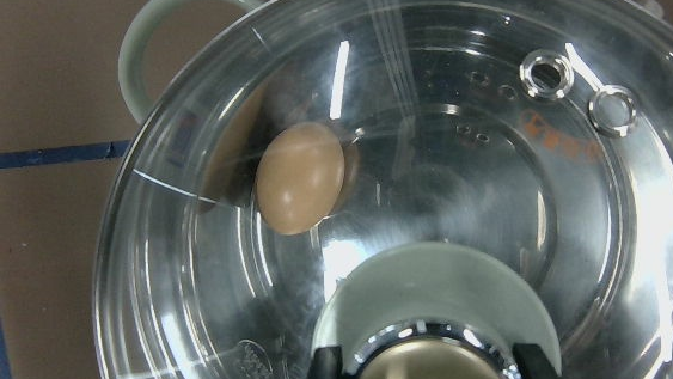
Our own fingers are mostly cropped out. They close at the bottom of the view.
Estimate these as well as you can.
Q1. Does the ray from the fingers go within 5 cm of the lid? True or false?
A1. false

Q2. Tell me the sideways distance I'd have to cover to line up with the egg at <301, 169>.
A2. left 5.3 cm

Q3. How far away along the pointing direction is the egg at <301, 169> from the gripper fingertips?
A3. 11.7 cm

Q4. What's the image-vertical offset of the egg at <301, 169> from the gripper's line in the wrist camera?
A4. up 4.8 cm

